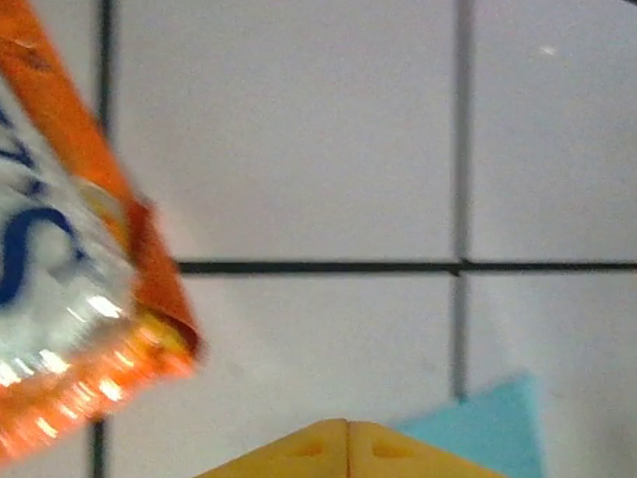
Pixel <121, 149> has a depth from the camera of 121 millimetres.
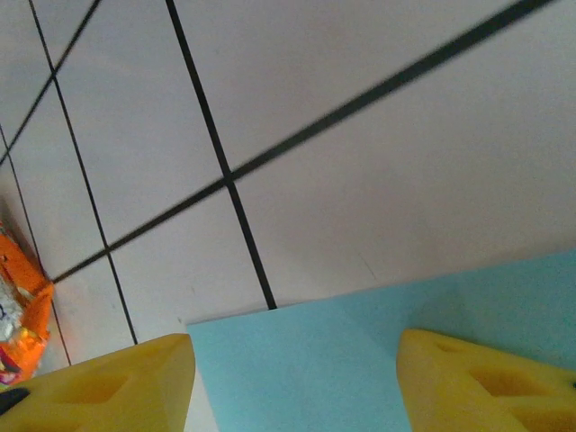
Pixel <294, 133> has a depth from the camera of 104 millimetres.
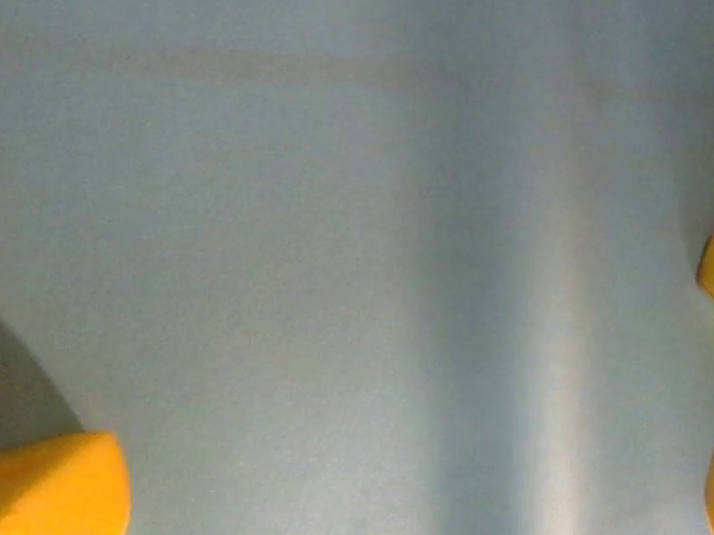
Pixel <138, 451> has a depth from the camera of 101 millimetres.
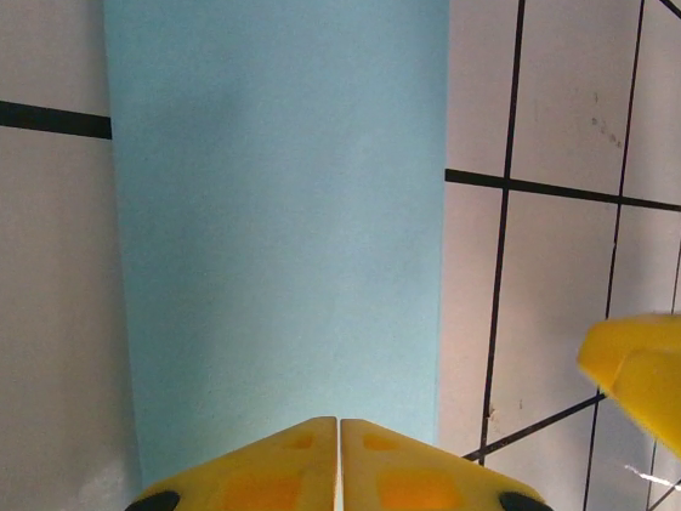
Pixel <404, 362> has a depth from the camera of 146 millimetres.
